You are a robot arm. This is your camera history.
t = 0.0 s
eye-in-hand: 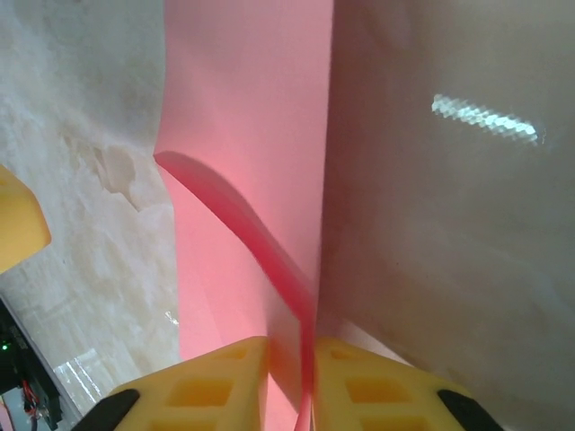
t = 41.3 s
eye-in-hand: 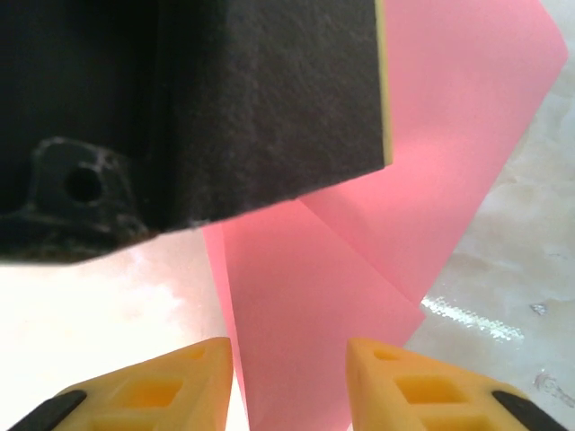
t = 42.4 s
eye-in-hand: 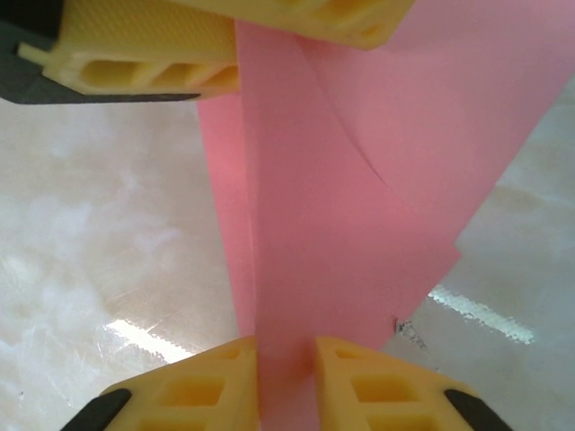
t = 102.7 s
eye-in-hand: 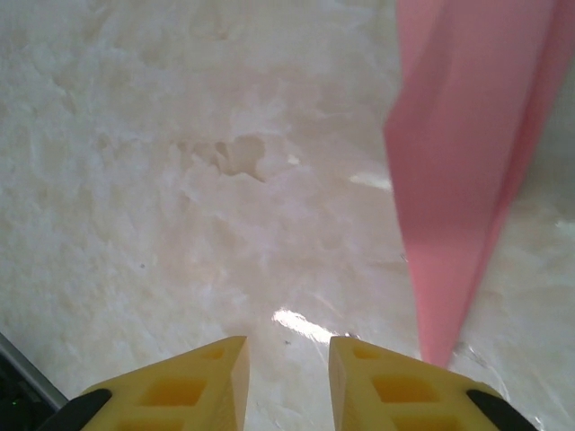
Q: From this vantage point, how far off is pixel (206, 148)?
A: ~9.1 in.
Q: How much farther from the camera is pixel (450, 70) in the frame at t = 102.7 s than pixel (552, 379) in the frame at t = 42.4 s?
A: 2.3 in.
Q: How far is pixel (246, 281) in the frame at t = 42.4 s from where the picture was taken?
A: ~4.2 in.
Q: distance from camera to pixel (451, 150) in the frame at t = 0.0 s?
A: ~2.9 in.
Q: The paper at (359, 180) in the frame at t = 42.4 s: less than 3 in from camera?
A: No.
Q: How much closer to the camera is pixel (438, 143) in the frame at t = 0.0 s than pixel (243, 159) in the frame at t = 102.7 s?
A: 5.6 in.
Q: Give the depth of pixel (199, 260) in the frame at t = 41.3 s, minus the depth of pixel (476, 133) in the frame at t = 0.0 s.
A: 2.2 in.
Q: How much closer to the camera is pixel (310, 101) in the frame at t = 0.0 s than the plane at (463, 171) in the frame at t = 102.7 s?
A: 2.6 in.
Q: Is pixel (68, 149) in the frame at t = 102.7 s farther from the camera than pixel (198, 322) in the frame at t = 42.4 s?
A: Yes.
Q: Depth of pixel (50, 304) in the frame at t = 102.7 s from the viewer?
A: ~13.9 in.
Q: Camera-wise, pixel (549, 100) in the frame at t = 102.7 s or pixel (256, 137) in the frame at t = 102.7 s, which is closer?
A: Pixel (549, 100) in the frame at t = 102.7 s.
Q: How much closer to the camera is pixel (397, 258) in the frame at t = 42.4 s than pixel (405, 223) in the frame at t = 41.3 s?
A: 0.9 in.
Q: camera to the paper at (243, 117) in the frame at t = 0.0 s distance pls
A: ~4.1 in.
